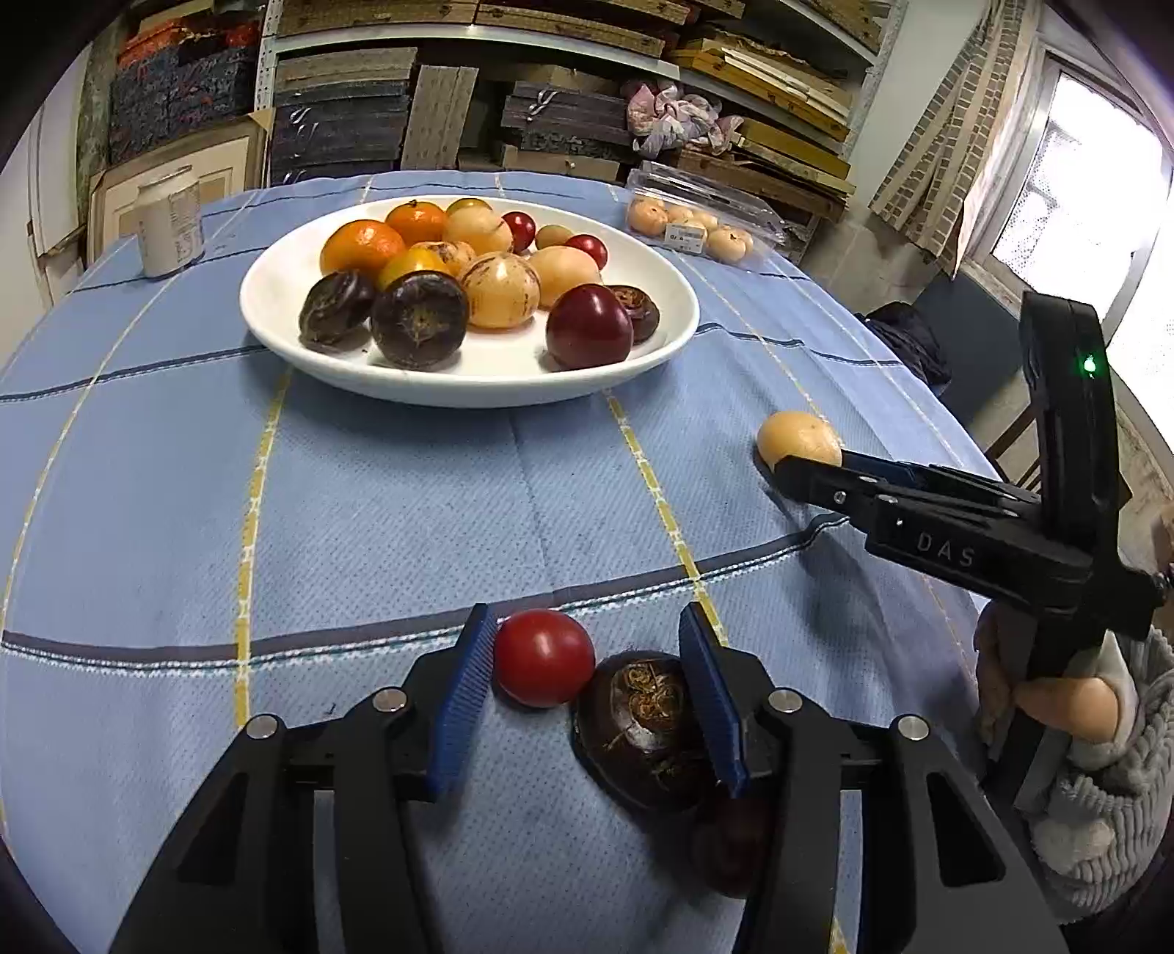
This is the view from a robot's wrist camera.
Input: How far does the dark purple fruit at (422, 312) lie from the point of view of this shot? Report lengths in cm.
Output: ~16.5 cm
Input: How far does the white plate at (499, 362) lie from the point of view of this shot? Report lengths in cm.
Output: ~19.9 cm
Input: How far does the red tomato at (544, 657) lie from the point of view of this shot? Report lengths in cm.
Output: ~10.8 cm
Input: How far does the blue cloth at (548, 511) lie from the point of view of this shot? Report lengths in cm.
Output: ~16.4 cm
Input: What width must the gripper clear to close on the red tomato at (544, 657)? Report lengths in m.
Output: ~0.026 m
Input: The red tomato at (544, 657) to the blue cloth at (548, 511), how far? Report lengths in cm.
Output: ~6.6 cm
